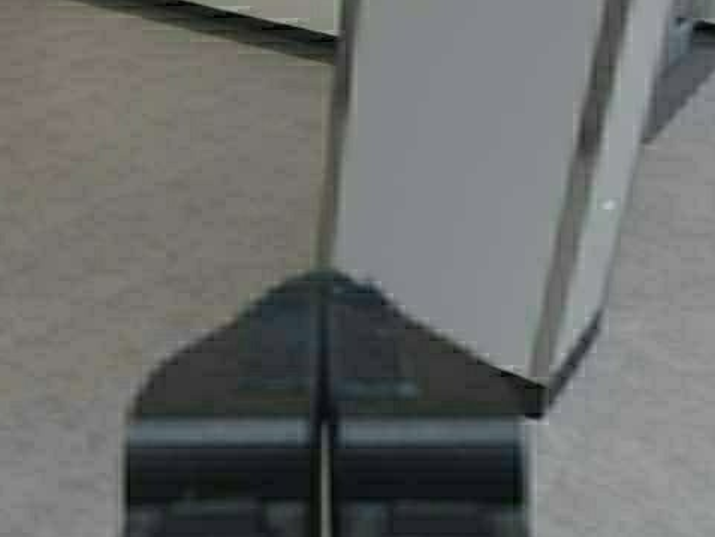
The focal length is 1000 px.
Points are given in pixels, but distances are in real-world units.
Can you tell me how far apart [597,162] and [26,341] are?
135.5 centimetres

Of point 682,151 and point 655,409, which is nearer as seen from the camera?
point 655,409

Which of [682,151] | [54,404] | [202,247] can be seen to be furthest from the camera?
[682,151]

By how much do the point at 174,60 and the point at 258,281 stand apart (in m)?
2.359

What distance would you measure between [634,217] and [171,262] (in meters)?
1.664

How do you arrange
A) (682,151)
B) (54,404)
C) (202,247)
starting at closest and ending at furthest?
(54,404), (202,247), (682,151)

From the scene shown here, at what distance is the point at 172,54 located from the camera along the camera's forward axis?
4844 millimetres

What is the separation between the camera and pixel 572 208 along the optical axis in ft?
6.816

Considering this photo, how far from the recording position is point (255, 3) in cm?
548.0

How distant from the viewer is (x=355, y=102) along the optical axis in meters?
2.240

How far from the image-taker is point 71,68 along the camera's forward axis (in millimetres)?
4396

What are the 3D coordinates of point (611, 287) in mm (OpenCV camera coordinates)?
(759, 58, 2992)

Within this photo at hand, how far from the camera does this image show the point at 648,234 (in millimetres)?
3417

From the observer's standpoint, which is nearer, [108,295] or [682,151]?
[108,295]

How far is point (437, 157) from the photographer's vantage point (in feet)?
7.191

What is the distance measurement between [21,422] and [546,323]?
113.9 centimetres

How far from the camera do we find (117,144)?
357.3 cm

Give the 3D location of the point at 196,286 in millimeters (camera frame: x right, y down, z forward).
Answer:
(-434, 48, 2667)

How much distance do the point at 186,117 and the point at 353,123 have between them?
184.7cm

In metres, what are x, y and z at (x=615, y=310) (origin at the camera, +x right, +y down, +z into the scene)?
(0.737, 0.120, 2.854)

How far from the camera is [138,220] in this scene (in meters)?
2.995

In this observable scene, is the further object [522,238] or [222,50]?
[222,50]

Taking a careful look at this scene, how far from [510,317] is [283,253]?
89.6 centimetres
